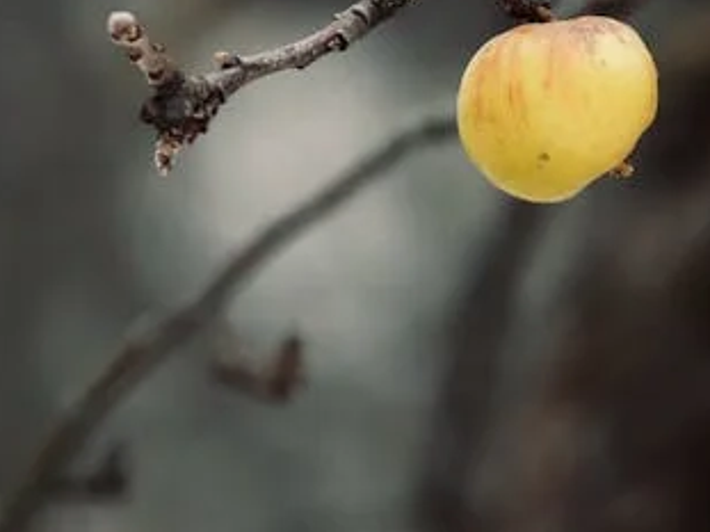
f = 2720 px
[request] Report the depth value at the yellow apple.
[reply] The yellow apple sits about 52.3 cm away.
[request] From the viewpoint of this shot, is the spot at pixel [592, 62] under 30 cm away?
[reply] no
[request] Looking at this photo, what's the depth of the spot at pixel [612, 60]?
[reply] Roughly 53.0 cm.
